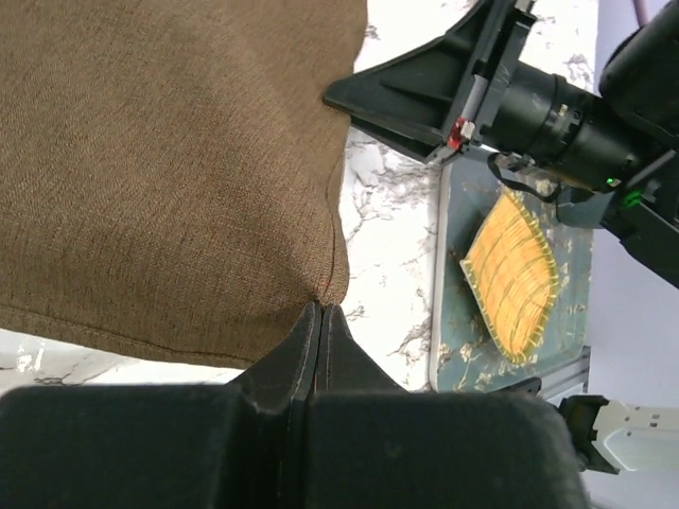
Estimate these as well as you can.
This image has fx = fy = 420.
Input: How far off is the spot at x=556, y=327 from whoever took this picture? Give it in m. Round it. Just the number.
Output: 0.70
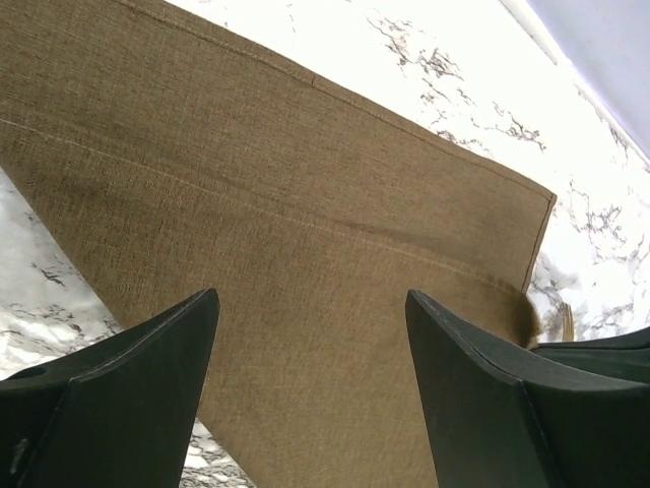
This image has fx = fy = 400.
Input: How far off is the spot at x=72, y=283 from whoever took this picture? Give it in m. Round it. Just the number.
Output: 0.20
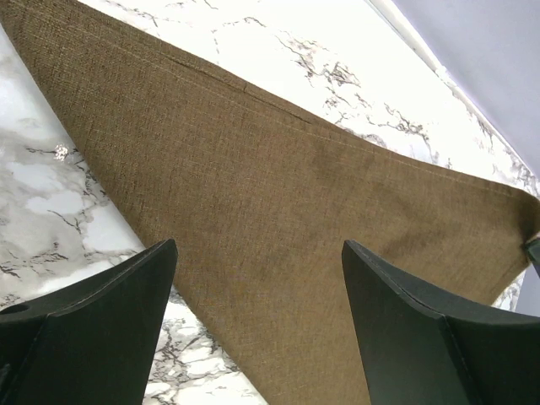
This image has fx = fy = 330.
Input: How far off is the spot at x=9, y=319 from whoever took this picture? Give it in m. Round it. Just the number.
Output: 0.06
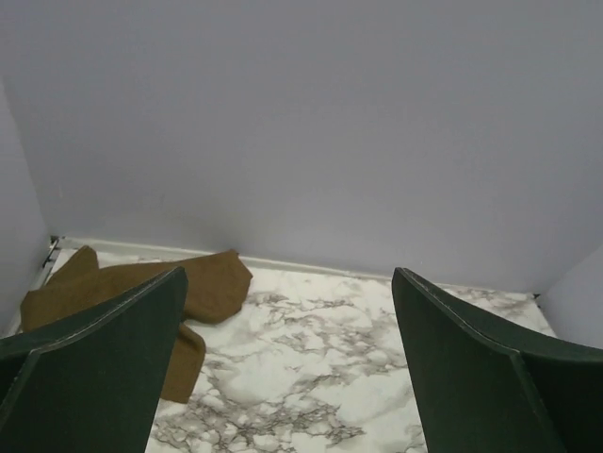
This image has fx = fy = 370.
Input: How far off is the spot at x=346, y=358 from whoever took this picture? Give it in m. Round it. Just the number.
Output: 0.69
